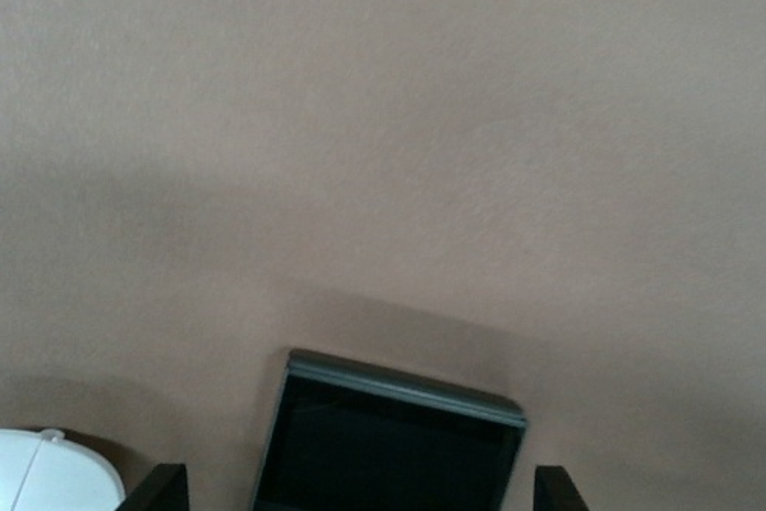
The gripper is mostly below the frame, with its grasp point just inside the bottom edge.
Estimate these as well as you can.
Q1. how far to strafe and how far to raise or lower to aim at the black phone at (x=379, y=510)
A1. right 0.5 cm, down 0.2 cm

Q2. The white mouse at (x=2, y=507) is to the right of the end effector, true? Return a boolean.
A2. false

